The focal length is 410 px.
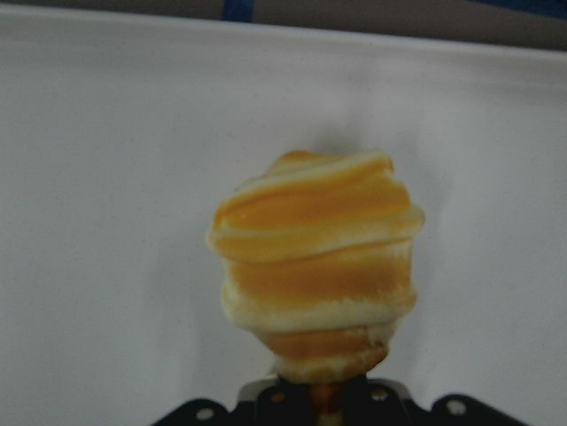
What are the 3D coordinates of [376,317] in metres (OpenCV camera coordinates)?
(0.024, 0.028, 0.111)

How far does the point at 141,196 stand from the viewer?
0.149 metres

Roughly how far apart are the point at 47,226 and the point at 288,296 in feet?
0.325

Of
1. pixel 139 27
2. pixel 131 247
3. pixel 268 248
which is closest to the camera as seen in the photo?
pixel 268 248

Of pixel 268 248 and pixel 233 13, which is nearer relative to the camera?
pixel 268 248

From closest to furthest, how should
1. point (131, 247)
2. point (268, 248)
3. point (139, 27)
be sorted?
point (268, 248), point (139, 27), point (131, 247)

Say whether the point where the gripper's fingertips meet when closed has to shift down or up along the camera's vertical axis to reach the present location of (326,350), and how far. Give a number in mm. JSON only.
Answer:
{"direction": "up", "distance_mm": 21}

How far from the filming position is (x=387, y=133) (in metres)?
0.147

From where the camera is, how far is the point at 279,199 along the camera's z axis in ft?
0.365

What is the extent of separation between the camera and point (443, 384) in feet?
0.574

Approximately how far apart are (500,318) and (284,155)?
114mm

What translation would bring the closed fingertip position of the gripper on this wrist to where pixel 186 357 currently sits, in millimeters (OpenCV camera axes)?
(-52, 0, 6)

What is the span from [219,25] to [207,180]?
52mm

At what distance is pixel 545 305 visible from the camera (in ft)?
0.549

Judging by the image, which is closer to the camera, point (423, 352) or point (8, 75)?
point (8, 75)

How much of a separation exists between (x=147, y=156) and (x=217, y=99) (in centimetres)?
3.2

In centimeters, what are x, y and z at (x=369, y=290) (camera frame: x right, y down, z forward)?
(2.3, 2.1, 11.1)

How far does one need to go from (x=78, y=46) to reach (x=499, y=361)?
0.201 m

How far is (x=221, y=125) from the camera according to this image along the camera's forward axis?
0.471ft

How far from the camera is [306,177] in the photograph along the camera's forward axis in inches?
4.43

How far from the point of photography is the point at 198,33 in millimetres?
135

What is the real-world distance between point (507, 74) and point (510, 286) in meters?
0.081

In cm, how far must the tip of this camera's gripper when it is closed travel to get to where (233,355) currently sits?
3.3

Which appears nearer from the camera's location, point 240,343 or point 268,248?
point 268,248

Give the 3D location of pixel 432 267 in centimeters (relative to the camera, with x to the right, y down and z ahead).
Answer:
(5.8, 2.1, 16.1)

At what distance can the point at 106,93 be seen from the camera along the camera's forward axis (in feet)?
0.457

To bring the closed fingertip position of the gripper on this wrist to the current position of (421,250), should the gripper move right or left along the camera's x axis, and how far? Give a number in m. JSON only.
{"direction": "right", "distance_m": 0.041}
